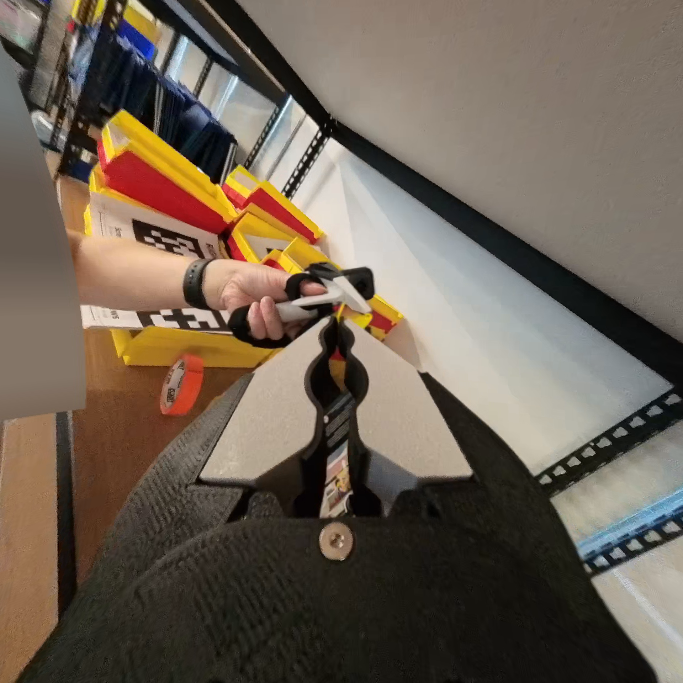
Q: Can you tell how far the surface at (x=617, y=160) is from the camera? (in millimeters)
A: 256 mm.
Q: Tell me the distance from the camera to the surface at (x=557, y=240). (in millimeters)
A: 489 mm.
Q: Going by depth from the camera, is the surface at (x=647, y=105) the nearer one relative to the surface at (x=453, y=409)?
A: No.
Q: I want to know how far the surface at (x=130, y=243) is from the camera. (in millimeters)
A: 358 mm.
